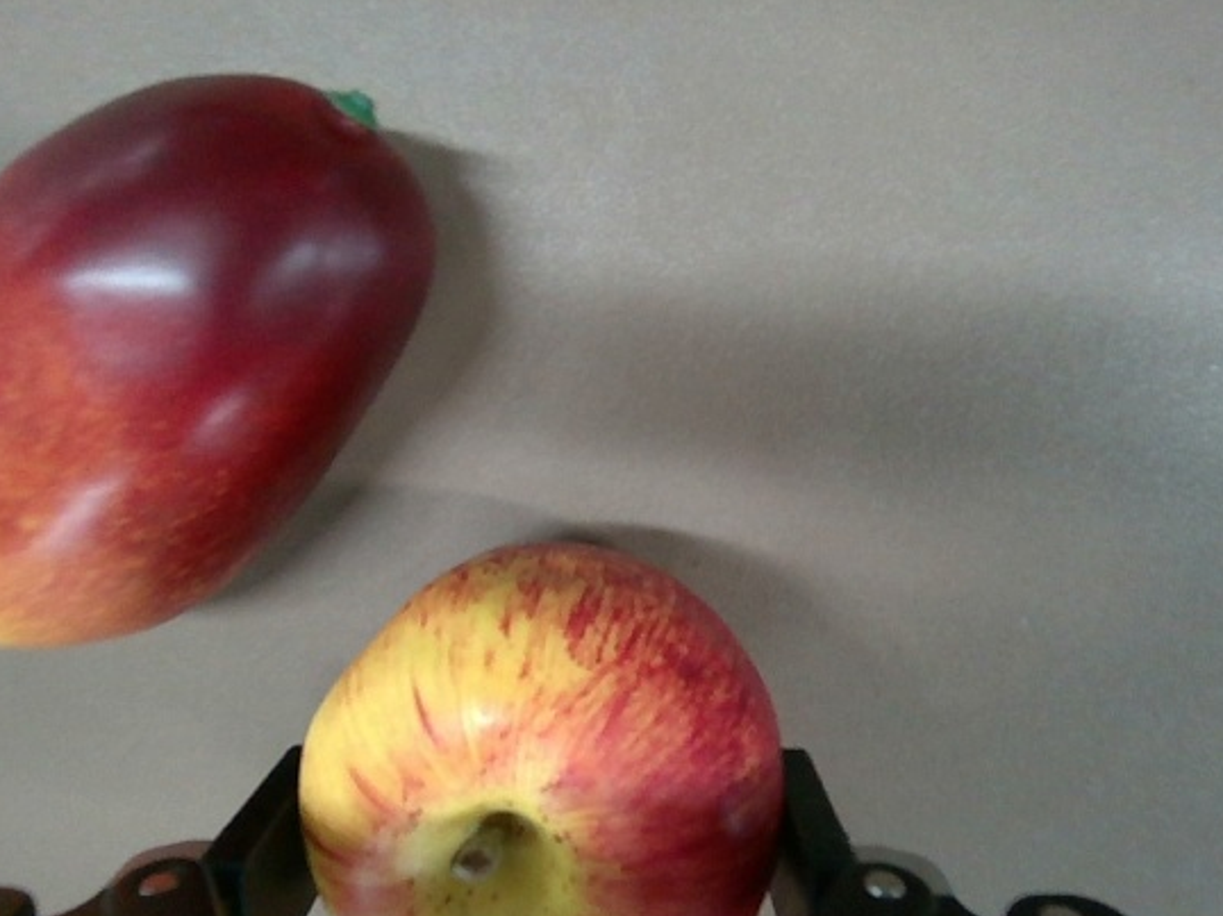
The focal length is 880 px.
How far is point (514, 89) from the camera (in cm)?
16.4
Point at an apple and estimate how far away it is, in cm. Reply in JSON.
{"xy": [542, 780], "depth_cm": 11.2}
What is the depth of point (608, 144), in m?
0.165
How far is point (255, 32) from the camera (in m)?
0.168
